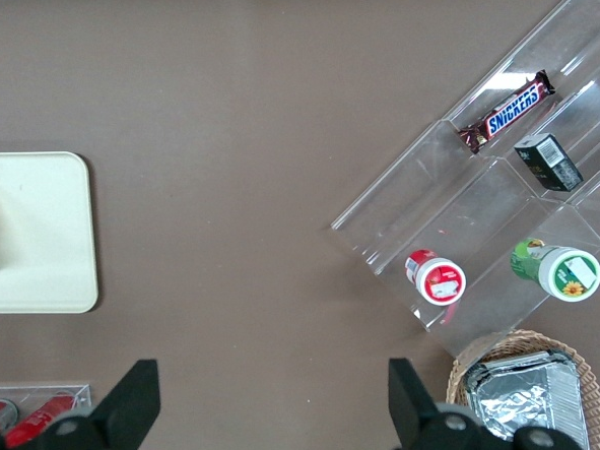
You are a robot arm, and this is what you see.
Tell me how far into the scene point x=224, y=430 sits, measured from the camera.
approx. 67.5 centimeters

Quick one: depth of point x=53, y=253?
approx. 64.3 centimeters

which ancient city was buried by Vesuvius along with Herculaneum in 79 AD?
Pompeii

how far away is point x=223, y=75 from the camera in this shot
approx. 59.2 centimeters

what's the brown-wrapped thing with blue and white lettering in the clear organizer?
a chocolate bar

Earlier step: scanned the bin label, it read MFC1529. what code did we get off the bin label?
The bin label read MFC1529.

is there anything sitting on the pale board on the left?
No, the pale board is empty.

How far away from the viewer does the tray at x=41, y=237 sit?
approx. 64.2 centimeters

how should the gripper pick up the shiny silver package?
grip gently so the foil doesn't tear

